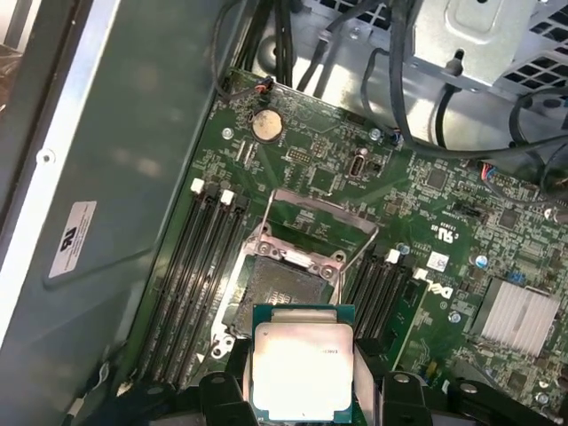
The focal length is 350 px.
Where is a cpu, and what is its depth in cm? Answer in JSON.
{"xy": [302, 369], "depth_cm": 15.2}
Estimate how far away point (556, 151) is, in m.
0.240
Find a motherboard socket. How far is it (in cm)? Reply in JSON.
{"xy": [284, 283], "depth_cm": 24.5}
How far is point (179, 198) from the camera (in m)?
0.245
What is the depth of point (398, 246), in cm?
24.7
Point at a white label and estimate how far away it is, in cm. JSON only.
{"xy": [79, 239], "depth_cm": 13.9}
